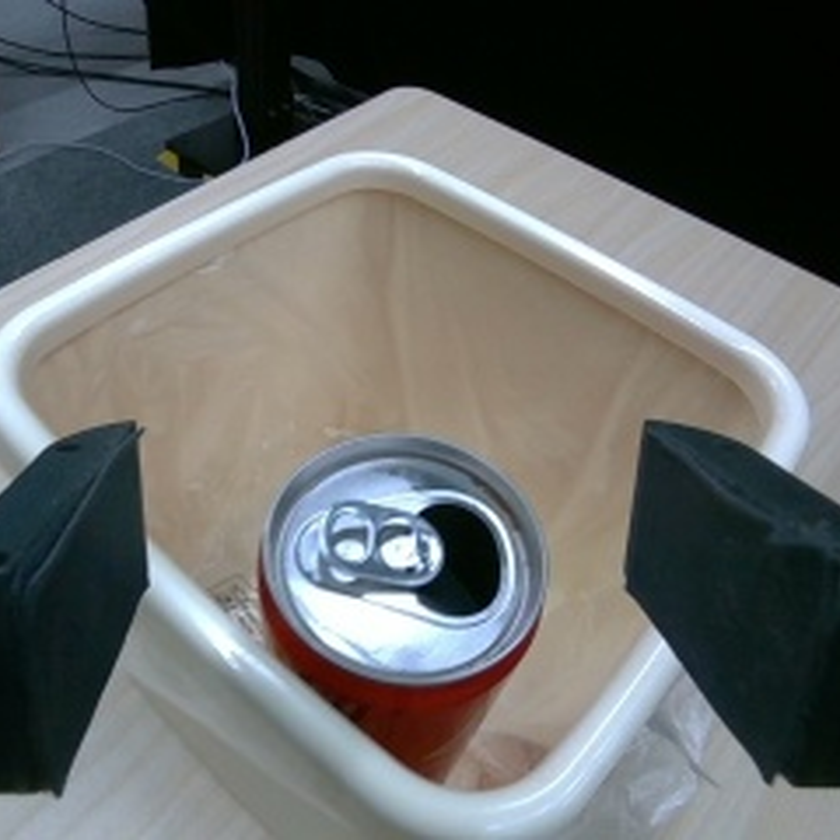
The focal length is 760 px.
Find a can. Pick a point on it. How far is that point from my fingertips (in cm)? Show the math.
Where the fingertips would meet: at (397, 471), depth: about 11.4 cm
Can: at (400, 565), depth: about 14.4 cm
Ahead = object depth - fingertip depth = 14.4 - 11.4 = 3.0 cm
Right of the fingertips: about 0.3 cm
Down from the fingertips: about 2.0 cm
Distance = sqrt(ahead^2 + right^2 + down^2) = sqrt(3.0^2 + 0.3^2 + 2.0^2) = 3.6 cm
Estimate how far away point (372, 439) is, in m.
0.158
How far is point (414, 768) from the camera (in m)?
0.146
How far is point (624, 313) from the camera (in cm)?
21.7
